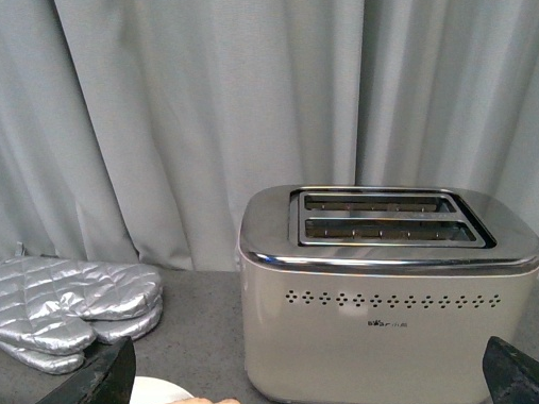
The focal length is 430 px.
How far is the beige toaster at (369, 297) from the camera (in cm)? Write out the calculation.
True size ≈ 23.2 cm
Edges: (242, 296), (526, 300)
Size in the image = √((526 − 242)² + (300 − 296)²) = 284 px
Distance from the camera = focal length × true size ÷ size in the image = 430 × 23.2 ÷ 284 = 35.1 cm
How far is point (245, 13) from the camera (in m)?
0.45
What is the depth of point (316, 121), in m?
0.53
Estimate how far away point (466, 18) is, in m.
0.48
